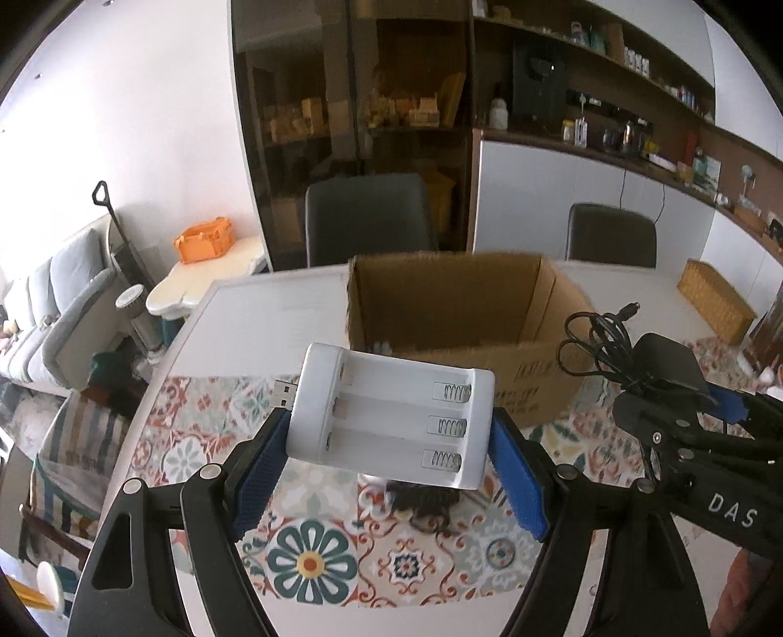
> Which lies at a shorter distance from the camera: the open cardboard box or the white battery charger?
The white battery charger.
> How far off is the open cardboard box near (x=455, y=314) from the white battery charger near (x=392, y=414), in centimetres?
About 28.6 centimetres.
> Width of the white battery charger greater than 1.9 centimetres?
Yes.
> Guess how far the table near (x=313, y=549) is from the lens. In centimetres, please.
About 23.2 centimetres.
